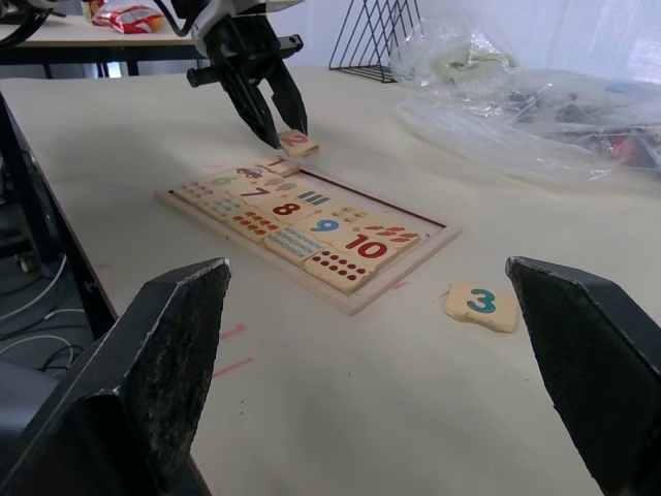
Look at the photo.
> Give me the range from the camera to pixel <82, 239>. Give it in mm. Just the number.
262
> For the log: distance between pixel <149, 433> and pixel <360, 181> in mm? Just the number.
320
> Which is nearer to the camera, would you say: pixel <464, 277> or pixel <266, 383>?
pixel <266, 383>
> How far off is pixel <360, 181> from whoever took this picture in mm? Just the number.
364
> Looking at this photo, what's the depth of pixel <640, 405> in mm? Just the number.
60
> Please report the distance between the lens and pixel <149, 433>. Give it in mm. Just the number.
61
> Report the depth value at pixel <310, 394>. Give it in mm. Just the number.
167
> Give me the direct distance from pixel <640, 405> to pixel <464, 277>. Give it in mm. Just the number.
187
